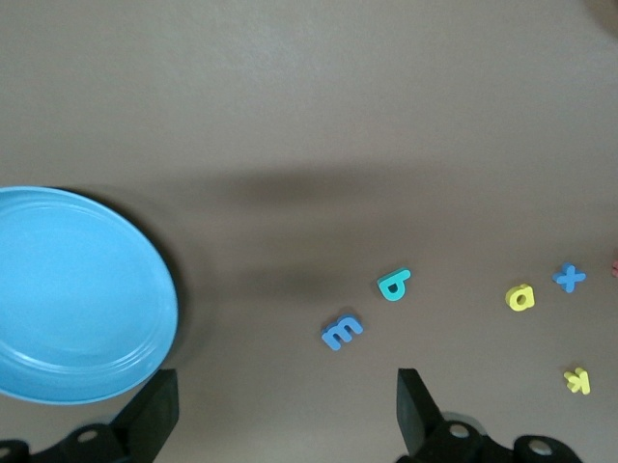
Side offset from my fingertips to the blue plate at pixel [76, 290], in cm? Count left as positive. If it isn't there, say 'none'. 19.4
